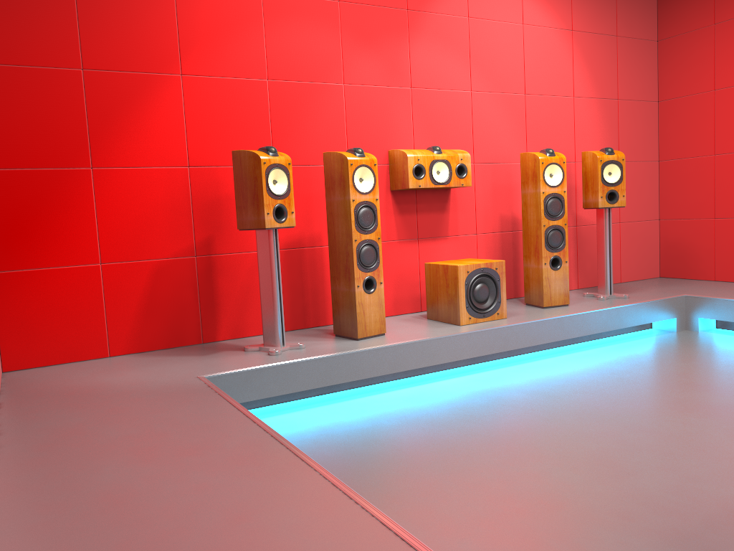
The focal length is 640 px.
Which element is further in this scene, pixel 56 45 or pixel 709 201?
pixel 709 201

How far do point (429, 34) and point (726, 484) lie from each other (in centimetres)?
326

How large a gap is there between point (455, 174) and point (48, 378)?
8.63 ft

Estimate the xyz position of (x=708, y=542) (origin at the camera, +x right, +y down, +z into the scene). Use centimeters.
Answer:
(93, 73, 173)

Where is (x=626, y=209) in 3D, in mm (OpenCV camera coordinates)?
(2161, -546, 5287)

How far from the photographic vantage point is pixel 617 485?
210cm

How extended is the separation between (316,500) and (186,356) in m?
1.96

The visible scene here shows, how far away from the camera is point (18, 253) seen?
3.16 meters

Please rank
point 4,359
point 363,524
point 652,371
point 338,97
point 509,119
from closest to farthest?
point 363,524
point 4,359
point 652,371
point 338,97
point 509,119

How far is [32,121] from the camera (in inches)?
124

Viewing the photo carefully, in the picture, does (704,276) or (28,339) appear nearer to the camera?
(28,339)

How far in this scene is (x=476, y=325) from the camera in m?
3.75

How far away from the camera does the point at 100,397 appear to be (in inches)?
103

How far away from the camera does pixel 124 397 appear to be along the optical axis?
2.59 meters

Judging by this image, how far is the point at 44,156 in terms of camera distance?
3192mm

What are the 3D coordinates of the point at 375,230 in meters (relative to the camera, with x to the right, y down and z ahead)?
(0.05, -0.25, 3.52)

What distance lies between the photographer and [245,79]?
3664 millimetres

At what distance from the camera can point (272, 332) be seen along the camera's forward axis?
333cm

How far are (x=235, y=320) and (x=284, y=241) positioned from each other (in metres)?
0.56

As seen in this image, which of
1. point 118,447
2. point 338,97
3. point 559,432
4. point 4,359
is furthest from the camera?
point 338,97

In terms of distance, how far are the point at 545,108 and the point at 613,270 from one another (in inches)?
58.2

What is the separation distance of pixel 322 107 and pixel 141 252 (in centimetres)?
139

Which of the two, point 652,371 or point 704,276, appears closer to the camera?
point 652,371
